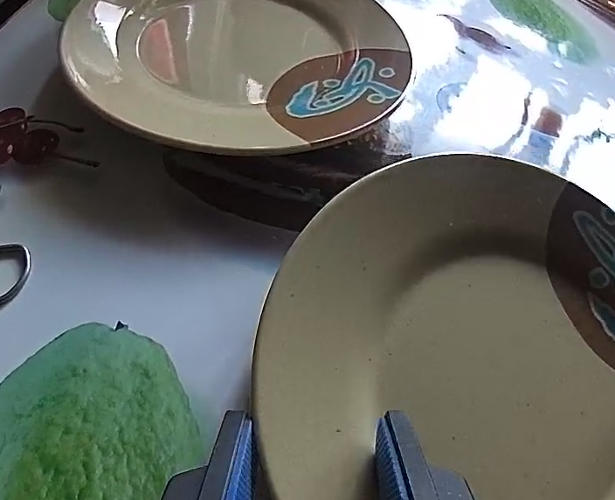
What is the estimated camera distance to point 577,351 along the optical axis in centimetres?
14.8

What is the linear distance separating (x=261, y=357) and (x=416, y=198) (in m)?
0.066

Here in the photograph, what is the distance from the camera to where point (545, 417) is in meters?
0.136

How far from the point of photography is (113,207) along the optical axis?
0.169m

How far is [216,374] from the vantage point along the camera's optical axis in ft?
0.472

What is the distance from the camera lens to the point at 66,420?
128 millimetres

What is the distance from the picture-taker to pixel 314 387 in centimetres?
12.1

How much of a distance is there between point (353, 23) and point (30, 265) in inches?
6.82

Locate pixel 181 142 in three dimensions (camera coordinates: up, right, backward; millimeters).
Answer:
(35, -40, -165)

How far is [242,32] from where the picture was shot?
22.2cm

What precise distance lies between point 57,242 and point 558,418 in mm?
161

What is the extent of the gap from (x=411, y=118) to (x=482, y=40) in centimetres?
10.2

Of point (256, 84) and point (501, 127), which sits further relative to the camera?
point (501, 127)

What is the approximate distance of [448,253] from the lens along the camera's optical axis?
154 millimetres

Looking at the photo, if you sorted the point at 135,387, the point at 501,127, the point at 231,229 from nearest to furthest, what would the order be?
the point at 135,387 → the point at 231,229 → the point at 501,127

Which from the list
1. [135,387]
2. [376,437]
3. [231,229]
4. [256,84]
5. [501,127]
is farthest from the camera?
[501,127]

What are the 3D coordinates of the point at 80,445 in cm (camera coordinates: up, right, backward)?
(-5.0, -6.0, -12.5)

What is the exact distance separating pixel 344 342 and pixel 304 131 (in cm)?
8.1

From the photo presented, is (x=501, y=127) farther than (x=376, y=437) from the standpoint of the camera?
Yes

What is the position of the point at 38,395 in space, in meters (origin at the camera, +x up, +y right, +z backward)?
(-0.039, -0.074, -0.130)

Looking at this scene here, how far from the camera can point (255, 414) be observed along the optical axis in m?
0.112

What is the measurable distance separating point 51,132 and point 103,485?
0.130 meters
